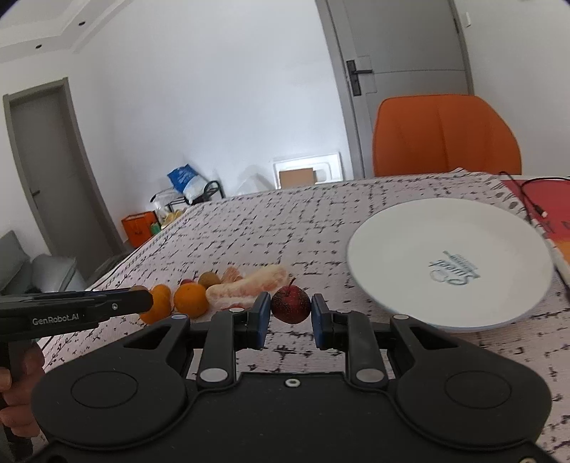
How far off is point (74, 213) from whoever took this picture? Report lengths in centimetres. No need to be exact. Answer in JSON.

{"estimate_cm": 188}

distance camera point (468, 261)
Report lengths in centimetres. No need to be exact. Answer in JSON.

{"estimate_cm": 23}

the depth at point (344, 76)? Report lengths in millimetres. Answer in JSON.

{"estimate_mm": 1391}

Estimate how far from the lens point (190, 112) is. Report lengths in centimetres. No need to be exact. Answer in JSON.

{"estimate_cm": 175}

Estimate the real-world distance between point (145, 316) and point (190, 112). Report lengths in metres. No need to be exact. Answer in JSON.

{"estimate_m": 1.92}

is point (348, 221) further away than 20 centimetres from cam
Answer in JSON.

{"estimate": true}

